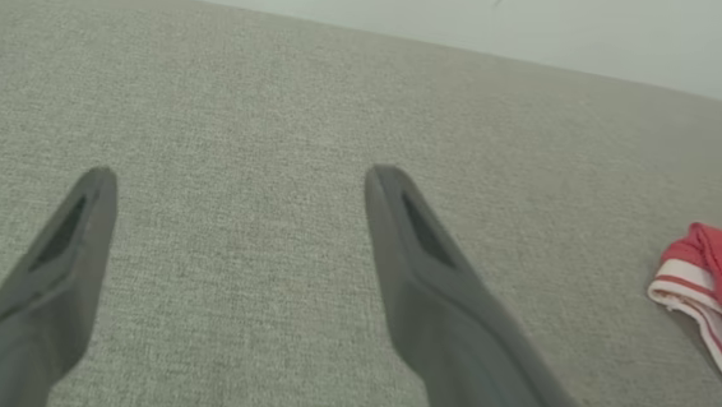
sensor-to-spot at 259,112 distance:
31.9 centimetres
sensor-to-spot at 637,296 distance:
29.6 centimetres
sensor-to-spot at 514,280 distance:
27.8 centimetres
sensor-to-spot at 171,194 distance:
25.4 centimetres
sensor-to-spot at 241,301 distance:
22.7 centimetres
